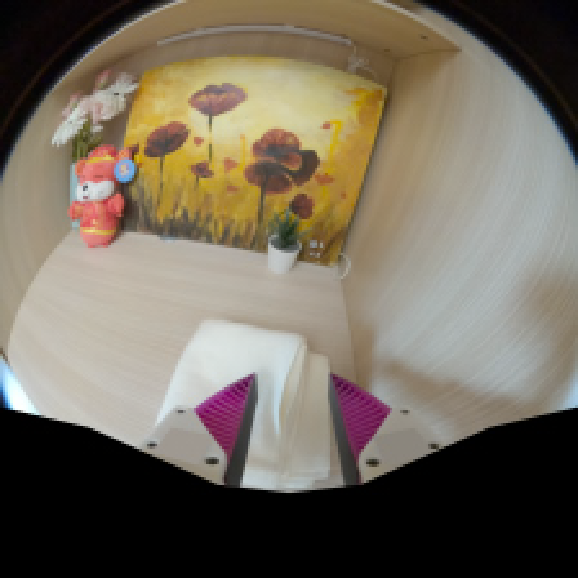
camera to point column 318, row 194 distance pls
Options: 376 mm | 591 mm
376 mm
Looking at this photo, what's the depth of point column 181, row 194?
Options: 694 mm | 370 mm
370 mm
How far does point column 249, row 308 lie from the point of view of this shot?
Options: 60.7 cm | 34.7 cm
34.7 cm
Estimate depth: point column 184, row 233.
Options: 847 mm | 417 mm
417 mm
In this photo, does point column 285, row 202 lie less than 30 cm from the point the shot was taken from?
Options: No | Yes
No
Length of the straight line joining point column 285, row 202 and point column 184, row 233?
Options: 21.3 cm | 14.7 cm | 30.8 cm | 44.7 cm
21.3 cm
